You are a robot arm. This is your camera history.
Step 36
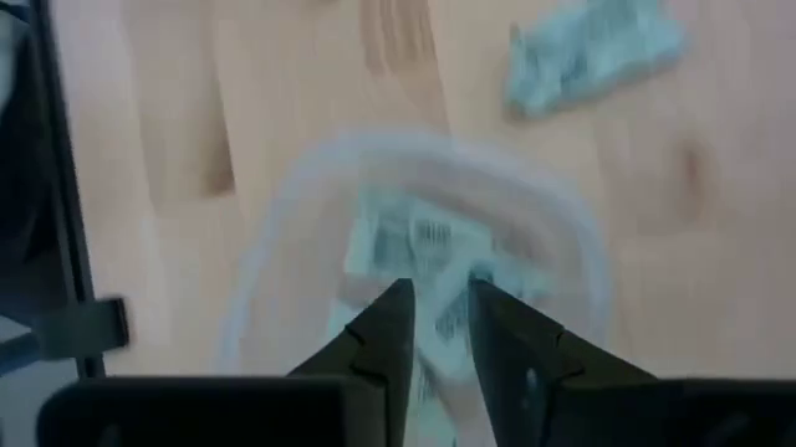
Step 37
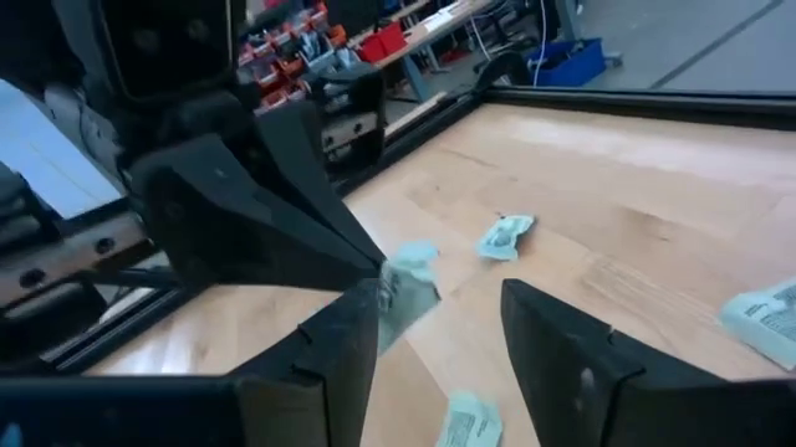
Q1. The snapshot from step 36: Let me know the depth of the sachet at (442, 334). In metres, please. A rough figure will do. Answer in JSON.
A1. {"value_m": 0.15}

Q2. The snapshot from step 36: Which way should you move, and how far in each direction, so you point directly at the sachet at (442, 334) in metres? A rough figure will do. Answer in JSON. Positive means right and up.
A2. {"right_m": 0.01, "up_m": -0.03}

